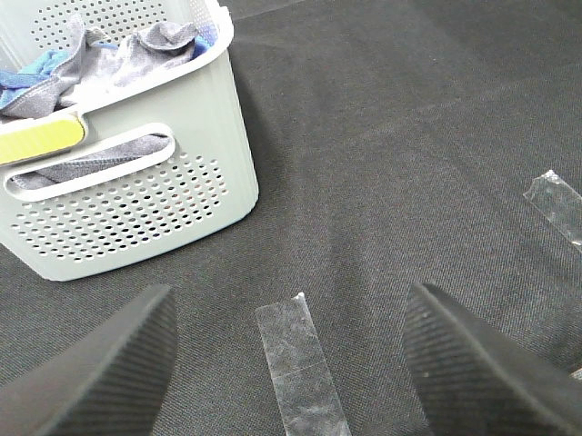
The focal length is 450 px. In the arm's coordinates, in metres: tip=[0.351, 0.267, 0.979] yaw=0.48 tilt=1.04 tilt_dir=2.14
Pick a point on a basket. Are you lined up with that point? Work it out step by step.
Basket: at (165, 201)
Going straight down, the gripper lands: below the picture
Error right in the picture ≈ -0.128 m
Error up in the picture ≈ 0.189 m
Picture right, in the arm's axes = (cos(yaw), sin(yaw)) = (cos(0.48), sin(0.48)) = (0.887, 0.462)
Picture up, in the arm's axes = (-sin(yaw), cos(yaw)) = (-0.462, 0.887)
Move = error right × picture right + error up × picture up = -0.128 × (0.887, 0.462) + 0.189 × (-0.462, 0.887) = (-0.201, 0.109) m
Target = tip + move = (0.351, 0.267) + (-0.201, 0.109) = (0.150, 0.376) m
Distance to move = √((-0.201)² + 0.109²) = 0.229 m
Lined up (within 0.02 m)? 0.229 ≥ 0.02, so no
